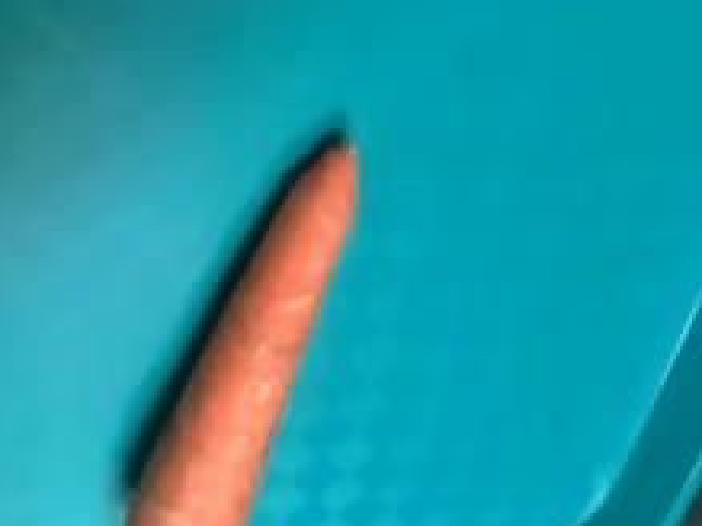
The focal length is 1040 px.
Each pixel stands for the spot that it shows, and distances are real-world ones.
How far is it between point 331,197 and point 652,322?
11.5 centimetres

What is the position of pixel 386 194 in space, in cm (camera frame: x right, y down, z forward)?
(0.7, -1.6, 24.3)

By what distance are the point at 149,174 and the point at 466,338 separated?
10.0 centimetres

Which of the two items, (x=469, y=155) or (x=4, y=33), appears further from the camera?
(x=469, y=155)

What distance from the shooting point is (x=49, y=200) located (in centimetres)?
21.8

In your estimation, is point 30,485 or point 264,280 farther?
point 30,485

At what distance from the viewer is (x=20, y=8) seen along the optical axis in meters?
0.192

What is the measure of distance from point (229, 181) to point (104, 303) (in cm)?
4.2

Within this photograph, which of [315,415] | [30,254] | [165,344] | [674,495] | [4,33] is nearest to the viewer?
[4,33]

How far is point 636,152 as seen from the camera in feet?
0.849

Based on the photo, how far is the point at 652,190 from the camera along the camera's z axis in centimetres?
26.8

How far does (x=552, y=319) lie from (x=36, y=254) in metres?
0.136

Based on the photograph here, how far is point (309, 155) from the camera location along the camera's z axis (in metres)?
0.231

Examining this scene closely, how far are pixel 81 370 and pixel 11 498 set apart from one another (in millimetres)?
47

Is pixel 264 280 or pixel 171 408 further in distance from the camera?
pixel 171 408

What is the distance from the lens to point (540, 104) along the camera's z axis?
0.242m

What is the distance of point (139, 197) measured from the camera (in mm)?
224

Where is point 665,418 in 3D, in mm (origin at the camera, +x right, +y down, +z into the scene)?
(90, 45, 321)

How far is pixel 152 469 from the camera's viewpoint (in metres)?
0.256

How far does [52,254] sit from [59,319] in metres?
0.018

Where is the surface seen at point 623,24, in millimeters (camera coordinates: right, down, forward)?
(58, -52, 236)

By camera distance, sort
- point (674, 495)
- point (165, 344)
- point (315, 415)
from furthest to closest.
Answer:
point (674, 495)
point (315, 415)
point (165, 344)

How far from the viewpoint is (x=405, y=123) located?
23.3cm
